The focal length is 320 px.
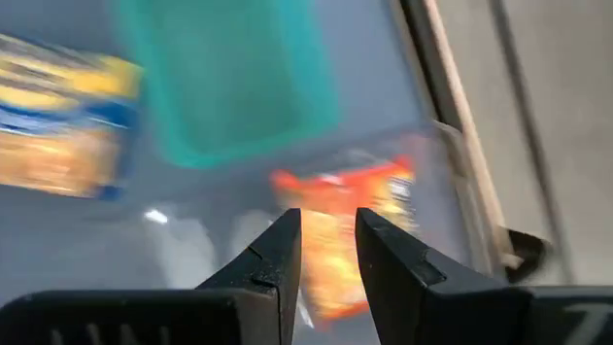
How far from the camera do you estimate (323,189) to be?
256 mm

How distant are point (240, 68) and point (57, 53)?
0.129 metres

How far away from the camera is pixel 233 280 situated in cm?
6.1

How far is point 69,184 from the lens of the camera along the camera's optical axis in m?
0.218

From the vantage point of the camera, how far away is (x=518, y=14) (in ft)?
4.692

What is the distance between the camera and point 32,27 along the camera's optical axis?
235mm

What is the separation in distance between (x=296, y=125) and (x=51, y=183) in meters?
0.188

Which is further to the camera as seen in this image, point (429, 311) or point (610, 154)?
point (610, 154)

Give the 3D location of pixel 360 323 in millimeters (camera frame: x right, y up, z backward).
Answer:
(53, -146, -305)

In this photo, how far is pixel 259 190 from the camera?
0.280 m

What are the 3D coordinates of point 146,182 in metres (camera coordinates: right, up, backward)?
(-0.131, -0.008, -0.257)

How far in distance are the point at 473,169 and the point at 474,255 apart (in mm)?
91

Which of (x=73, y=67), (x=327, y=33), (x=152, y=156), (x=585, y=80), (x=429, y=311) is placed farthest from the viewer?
(x=585, y=80)

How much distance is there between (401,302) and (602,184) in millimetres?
2091

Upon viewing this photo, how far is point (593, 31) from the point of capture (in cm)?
153.4

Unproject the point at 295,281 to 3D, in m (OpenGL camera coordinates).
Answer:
(-0.003, -0.028, -0.081)

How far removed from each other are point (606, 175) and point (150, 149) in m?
2.099

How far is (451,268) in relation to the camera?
66 millimetres

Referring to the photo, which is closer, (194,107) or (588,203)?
(194,107)

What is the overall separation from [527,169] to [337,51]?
1.530 meters

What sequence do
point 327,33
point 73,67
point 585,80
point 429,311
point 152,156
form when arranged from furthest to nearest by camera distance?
point 585,80, point 327,33, point 152,156, point 73,67, point 429,311

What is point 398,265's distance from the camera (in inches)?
2.82

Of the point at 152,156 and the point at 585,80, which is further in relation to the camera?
the point at 585,80
